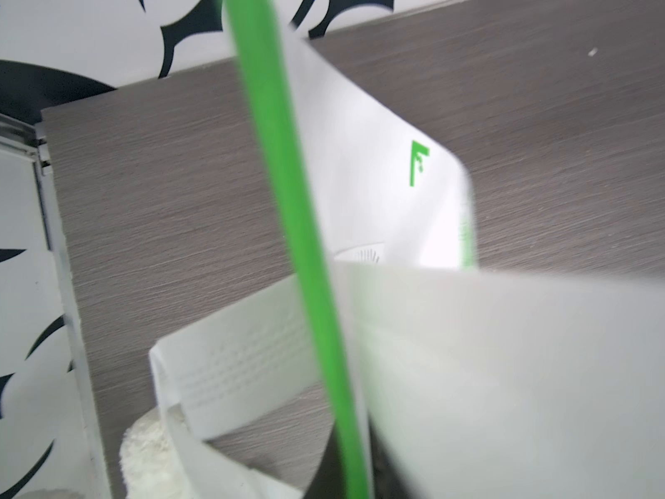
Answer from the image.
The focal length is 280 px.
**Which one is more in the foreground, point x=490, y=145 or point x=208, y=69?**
The nearer one is point x=490, y=145.

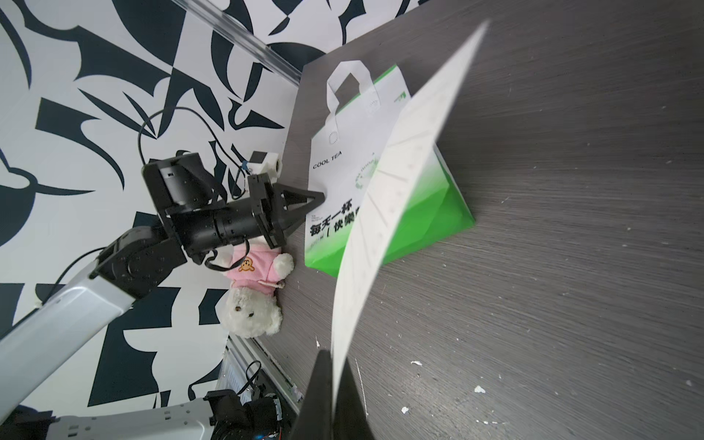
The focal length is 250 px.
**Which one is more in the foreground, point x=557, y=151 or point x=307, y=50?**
The nearer one is point x=557, y=151.

